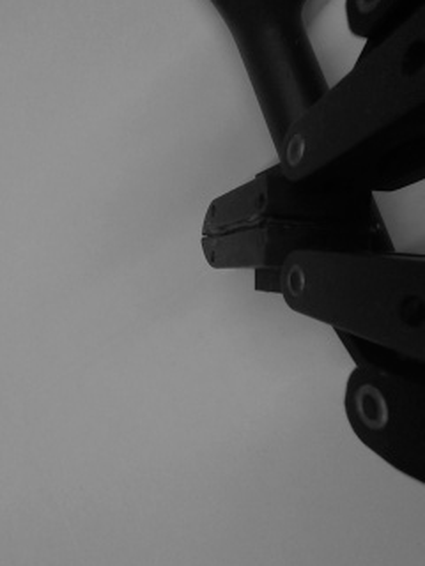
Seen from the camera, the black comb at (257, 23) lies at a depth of 9.1 cm.
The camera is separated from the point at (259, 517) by 12.4 cm.
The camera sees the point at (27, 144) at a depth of 15.4 cm.
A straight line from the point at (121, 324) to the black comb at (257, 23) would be 10.2 cm long.
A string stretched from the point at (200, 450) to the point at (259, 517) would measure 2.7 cm.
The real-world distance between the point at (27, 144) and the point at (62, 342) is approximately 8.2 cm.
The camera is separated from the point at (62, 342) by 15.1 cm.
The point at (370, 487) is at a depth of 11.1 cm.
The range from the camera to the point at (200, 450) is 13.0 cm.
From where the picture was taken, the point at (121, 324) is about 14.0 cm away.
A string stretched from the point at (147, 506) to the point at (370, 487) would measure 7.7 cm.
